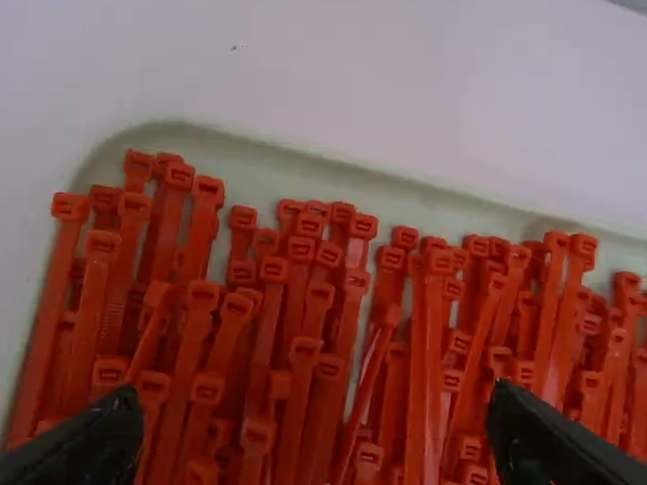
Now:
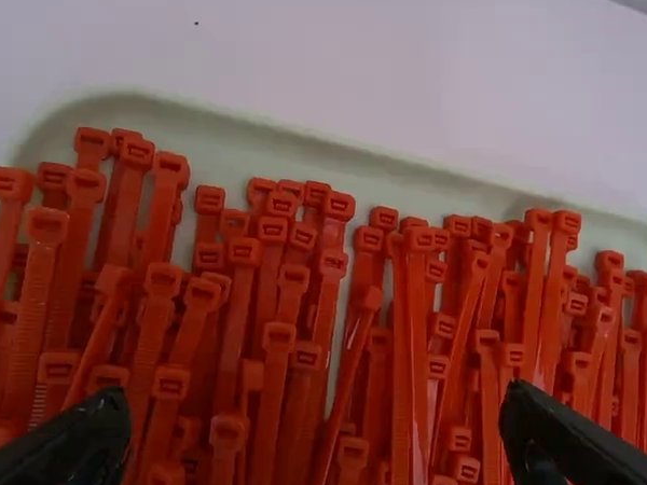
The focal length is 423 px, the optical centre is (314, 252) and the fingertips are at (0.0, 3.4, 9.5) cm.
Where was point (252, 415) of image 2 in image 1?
[279, 421]
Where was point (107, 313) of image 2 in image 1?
[153, 324]
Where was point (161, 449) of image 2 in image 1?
[197, 448]
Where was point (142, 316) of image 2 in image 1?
[183, 328]
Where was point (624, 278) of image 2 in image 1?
[640, 299]
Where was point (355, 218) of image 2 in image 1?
[378, 237]
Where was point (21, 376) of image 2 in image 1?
[77, 379]
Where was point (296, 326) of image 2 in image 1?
[320, 339]
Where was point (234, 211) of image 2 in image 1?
[265, 230]
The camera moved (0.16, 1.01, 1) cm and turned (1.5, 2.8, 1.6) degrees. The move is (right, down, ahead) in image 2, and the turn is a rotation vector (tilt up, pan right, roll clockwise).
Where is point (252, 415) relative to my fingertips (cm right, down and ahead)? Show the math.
Same point in image 1: (279, 421)
Lens distortion: small
With the camera's turn undone = (279, 421) rotated by (-1.5, -2.8, -1.6) degrees = (263, 436)
Disparity in y = 436 − 415 = 21 px
Pixels from centre = 436 − 252 = 184 px
Depth = (focal length × move down − pixels from centre × move ahead) ÷ disparity = (423 × 1.01 − 184 × 1) ÷ 21 = (427.23 − 184) ÷ 21 = 243.23 ÷ 21 = 11.6 cm
Right of the camera = (x − centre x) × depth ÷ focal length = (252 − 314) × 11.6 ÷ 423 = -1.7 cm
Down from the camera = (y − centre y) × depth ÷ focal length = (415 − 252) × 11.6 ÷ 423 = 4.5 cm
Offset = (right, down, depth) − fingertips = (-1.7, 4.5, 11.6) − (0.0, 3.4, 9.5) = (-1.7, 1.1, 2.1) cm
Would closing now pinch that exact spot? no
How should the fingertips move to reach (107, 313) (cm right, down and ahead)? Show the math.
Same point in image 1: (153, 324)
Lens distortion: small
With the camera's turn undone = (153, 324) rotated by (-1.5, -2.8, -1.6) degrees = (130, 342)
Disparity in y = 342 − 313 = 29 px
Pixels from centre = 342 − 252 = 90 px
Depth = (focal length × move down − pixels from centre × move ahead) ÷ disparity = (423 × 1.01 − 90 × 1) ÷ 29 = (427.23 − 90) ÷ 29 = 337.23 ÷ 29 = 11.6 cm
Right of the camera = (x − centre x) × depth ÷ focal length = (107 − 314) × 11.6 ÷ 423 = -5.7 cm
Down from the camera = (y − centre y) × depth ÷ focal length = (313 − 252) × 11.6 ÷ 423 = 1.7 cm
Offset = (right, down, depth) − fingertips = (-5.7, 1.7, 11.6) − (0.0, 3.4, 9.5) = (-5.7, -1.7, 2.1) cm
Would closing now pinch that exact spot? no
